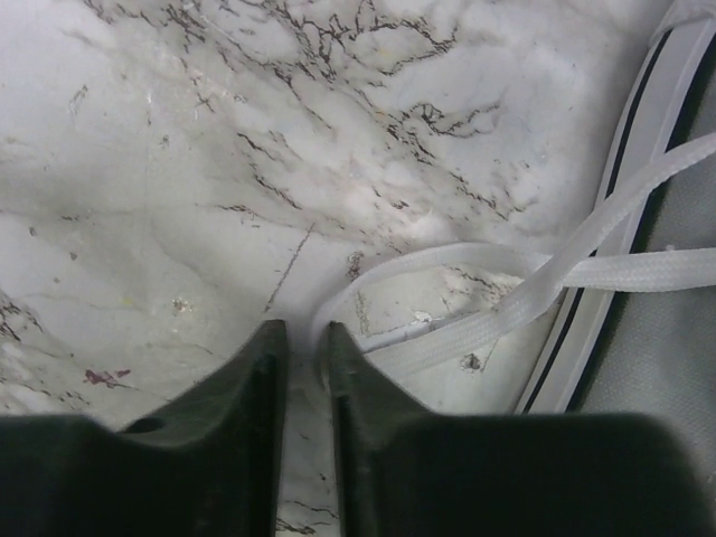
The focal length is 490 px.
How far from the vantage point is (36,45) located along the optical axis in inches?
5.57

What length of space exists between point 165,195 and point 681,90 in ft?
0.488

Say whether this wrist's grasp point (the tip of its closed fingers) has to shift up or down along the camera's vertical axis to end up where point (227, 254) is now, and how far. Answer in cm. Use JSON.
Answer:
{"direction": "up", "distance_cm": 2.4}

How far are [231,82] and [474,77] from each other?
7.5 centimetres

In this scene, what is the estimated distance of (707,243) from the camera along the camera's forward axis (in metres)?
0.127

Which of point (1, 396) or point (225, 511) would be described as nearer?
point (225, 511)

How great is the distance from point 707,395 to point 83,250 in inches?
6.92

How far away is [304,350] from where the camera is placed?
0.154 m

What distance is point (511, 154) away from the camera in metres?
0.156

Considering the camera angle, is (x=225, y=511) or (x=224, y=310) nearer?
(x=225, y=511)

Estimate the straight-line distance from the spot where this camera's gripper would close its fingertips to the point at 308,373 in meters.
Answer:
0.015

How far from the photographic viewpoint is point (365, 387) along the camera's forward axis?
0.302 ft

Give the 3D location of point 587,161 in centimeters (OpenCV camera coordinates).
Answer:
(7.2, -3.4, 15.8)

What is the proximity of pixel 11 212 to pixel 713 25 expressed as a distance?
0.206 metres

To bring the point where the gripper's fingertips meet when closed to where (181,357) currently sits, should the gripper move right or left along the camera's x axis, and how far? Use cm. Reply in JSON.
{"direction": "left", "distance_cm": 4.0}

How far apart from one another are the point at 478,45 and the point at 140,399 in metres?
0.154

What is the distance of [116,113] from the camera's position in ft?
0.475

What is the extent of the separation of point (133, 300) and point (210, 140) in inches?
2.19

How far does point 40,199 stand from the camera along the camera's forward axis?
14.4cm

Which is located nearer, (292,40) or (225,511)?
(225,511)

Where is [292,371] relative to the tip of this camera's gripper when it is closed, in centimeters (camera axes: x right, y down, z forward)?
(-0.5, 1.3, 0.5)

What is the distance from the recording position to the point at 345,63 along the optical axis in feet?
0.491

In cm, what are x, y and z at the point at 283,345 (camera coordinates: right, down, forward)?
(-2.1, 2.1, 13.4)

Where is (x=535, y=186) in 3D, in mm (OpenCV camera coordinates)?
(55, -26, 157)

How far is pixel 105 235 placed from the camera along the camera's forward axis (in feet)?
0.480
